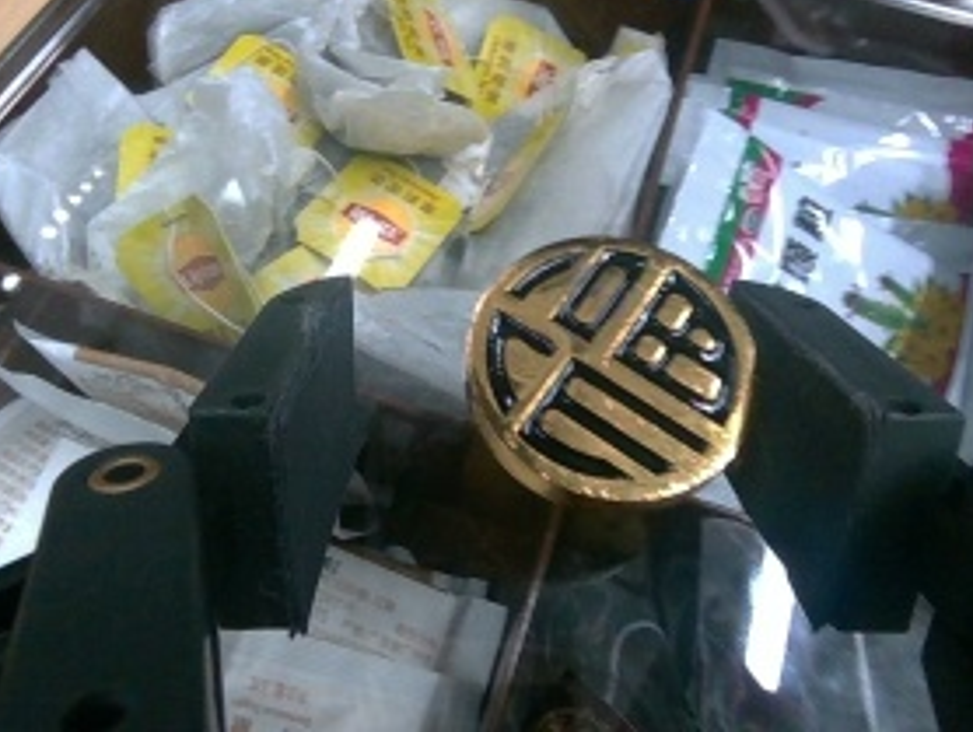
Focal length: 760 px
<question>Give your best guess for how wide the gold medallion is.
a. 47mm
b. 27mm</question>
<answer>b.</answer>
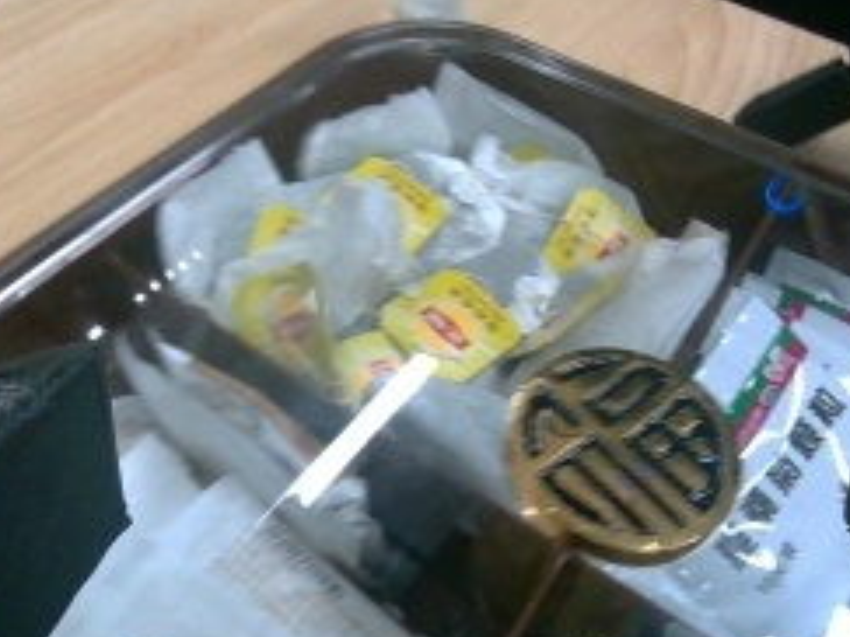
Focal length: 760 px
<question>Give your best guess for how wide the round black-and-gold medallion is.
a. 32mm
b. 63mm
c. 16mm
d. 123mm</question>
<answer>a.</answer>
